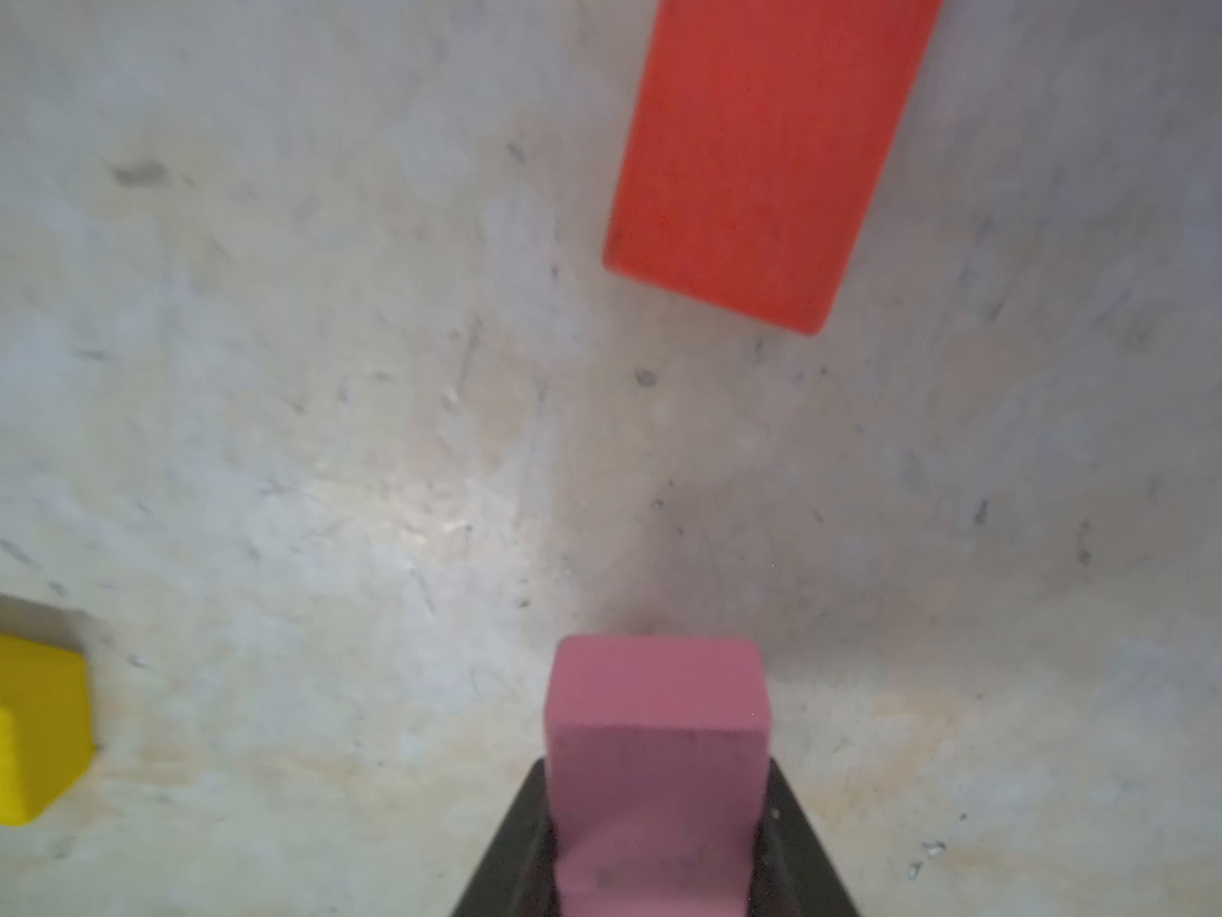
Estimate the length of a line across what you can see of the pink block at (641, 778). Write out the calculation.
Actual span ~ 2.7 cm
Edges: (547, 778), (765, 778)
Span in pixels = 765 - 547 = 218 px
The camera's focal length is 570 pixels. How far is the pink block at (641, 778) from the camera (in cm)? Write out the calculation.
Depth = focal length * actual span / span in pixels = 570 * 2.7 / 218 = 7.1 cm
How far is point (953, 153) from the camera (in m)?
0.077
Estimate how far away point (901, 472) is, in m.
0.093
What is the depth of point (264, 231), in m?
0.082
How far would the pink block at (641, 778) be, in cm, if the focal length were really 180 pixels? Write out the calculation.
Depth = focal length * actual span / span in pixels = 180 * 2.7 / 218 = 2.2 cm
